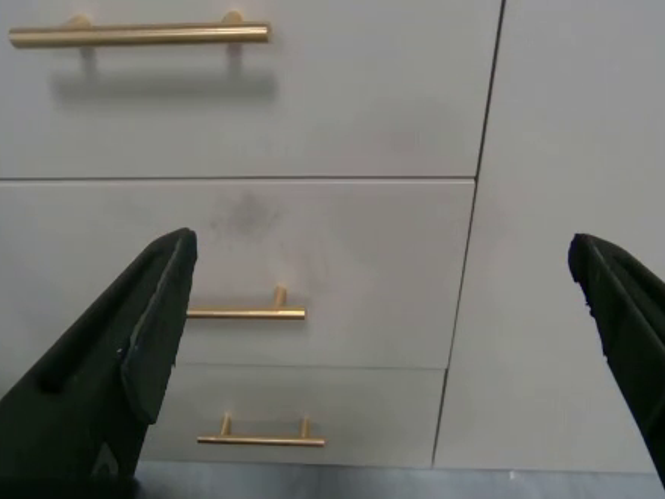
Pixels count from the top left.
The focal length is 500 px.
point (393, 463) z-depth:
68 centimetres
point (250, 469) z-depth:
76 centimetres
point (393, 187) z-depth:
37 centimetres
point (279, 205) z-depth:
38 centimetres
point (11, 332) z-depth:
51 centimetres
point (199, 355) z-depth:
52 centimetres
